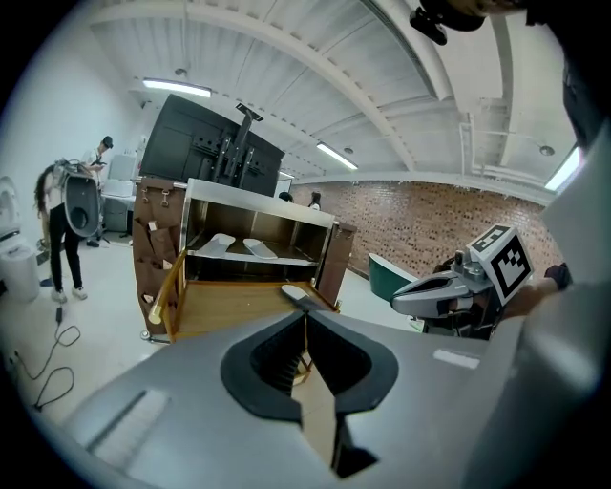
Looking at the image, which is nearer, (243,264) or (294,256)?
(294,256)

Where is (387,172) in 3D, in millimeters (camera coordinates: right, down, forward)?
(2096, -1836, 3246)

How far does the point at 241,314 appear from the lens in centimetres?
46.5

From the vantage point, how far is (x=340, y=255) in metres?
0.997

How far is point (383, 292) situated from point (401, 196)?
2229 millimetres

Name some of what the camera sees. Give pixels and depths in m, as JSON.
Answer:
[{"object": "slipper", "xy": [304, 298], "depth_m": 0.605}]

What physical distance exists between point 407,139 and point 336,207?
8.826 ft

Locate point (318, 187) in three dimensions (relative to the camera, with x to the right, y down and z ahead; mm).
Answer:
(446, -2077, 5198)

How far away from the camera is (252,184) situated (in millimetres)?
1254

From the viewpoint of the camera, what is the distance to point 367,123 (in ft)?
6.899

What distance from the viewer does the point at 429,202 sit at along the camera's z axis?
244.8cm

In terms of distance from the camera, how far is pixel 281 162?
4.805ft

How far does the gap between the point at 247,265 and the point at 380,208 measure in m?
3.366

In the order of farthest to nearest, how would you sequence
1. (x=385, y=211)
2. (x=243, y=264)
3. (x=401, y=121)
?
1. (x=385, y=211)
2. (x=401, y=121)
3. (x=243, y=264)

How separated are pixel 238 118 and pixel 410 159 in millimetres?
4013

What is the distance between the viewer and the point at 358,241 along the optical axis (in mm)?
3706

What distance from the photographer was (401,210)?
2909 mm

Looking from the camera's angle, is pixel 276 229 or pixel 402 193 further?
pixel 402 193
